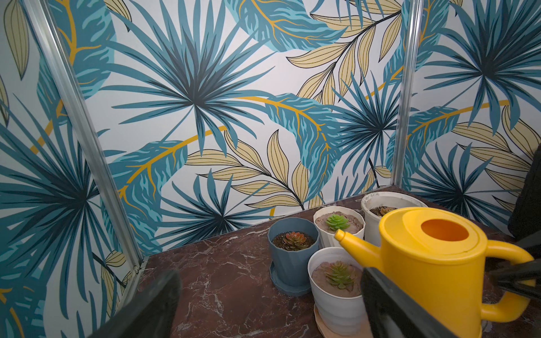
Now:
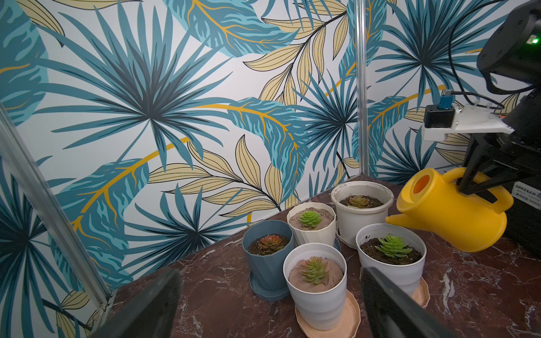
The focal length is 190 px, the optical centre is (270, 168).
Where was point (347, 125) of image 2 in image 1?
[384, 132]
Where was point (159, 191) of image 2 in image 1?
[194, 174]
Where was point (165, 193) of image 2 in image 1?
[199, 176]
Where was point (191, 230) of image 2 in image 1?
[218, 214]
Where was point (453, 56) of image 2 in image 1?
[524, 68]
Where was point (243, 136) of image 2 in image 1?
[277, 131]
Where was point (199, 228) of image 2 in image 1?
[225, 214]
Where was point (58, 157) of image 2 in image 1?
[114, 130]
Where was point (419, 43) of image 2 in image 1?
[484, 51]
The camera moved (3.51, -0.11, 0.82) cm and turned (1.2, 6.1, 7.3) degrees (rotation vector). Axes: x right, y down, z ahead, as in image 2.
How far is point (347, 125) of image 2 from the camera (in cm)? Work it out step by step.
Same point in image 1: (384, 132)
Lens distortion: small
Corrected for the turn = (384, 132) rotated by (-1.2, -6.1, -7.3) degrees = (353, 126)
Disparity in x = 353 - 347 = 6 px, too small to triangulate
Depth by eye ≈ 96.1 cm
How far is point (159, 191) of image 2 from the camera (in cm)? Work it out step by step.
Same point in image 1: (194, 174)
Lens distortion: small
Corrected for the turn = (194, 174) rotated by (-1.2, -6.1, -7.3) degrees = (171, 190)
Disparity in x = 171 - 159 = 12 px
Pixels from centre = 171 - 270 = -99 px
Depth = (focal length * move right - pixels from centre * move ahead) / disparity = (190 * 3.51 - (-99) * 0.82) / 12 = (666.9 - (-81.18)) / 12 = 748.08 / 12 = 62.3 cm
